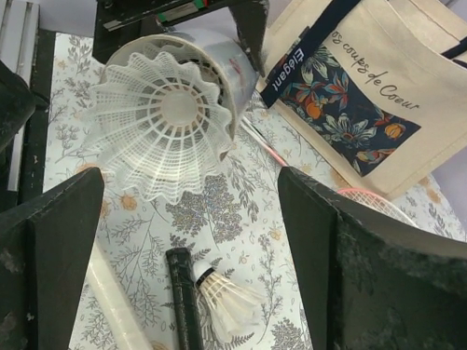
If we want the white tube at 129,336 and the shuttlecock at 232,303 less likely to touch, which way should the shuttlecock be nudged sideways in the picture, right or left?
right

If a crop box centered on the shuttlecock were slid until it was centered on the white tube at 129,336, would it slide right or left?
left

